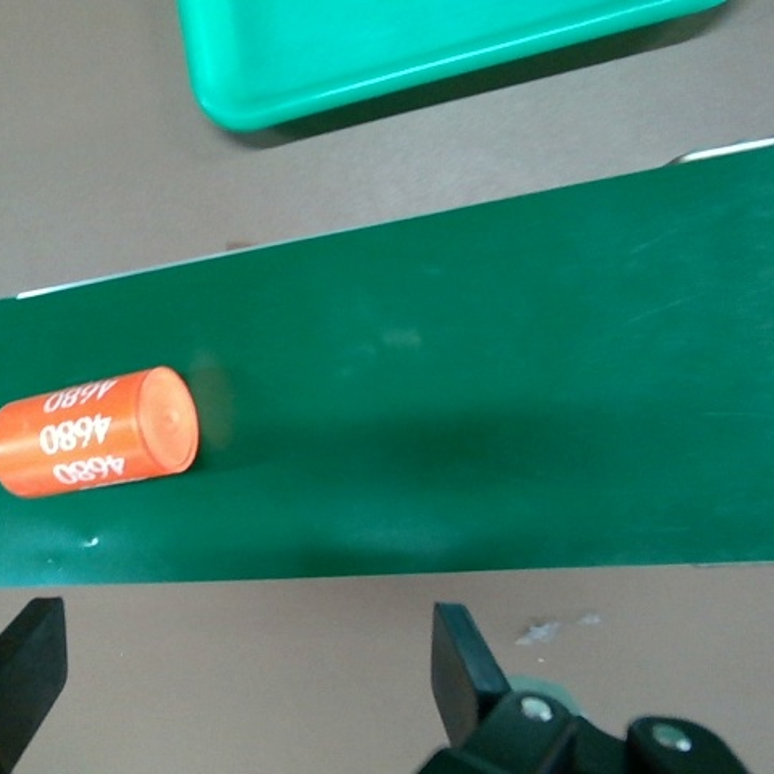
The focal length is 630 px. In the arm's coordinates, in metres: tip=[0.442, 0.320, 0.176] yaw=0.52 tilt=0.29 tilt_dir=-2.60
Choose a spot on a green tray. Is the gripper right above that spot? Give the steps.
Green tray: pixel (423, 57)
Going straight down, the gripper lands at: (341, 496)
Error right in the image ≈ 0.030 m
Error up in the image ≈ 0.197 m
Image right, in the arm's axes = (cos(yaw), sin(yaw)) = (cos(0.52), sin(0.52)) = (0.868, 0.497)
Image up, in the arm's axes = (-sin(yaw), cos(yaw)) = (-0.497, 0.868)
Move = error right · image right + error up · image up = 0.030 · (0.868, 0.497) + 0.197 · (-0.497, 0.868) = (-0.072, 0.186) m
New position = tip + move = (0.442, 0.320) + (-0.072, 0.186) = (0.370, 0.506) m
Length of the move = √((-0.072)² + 0.186²) = 0.199 m
Lined up (within 0.02 m)? 0.199 ≥ 0.02, so no
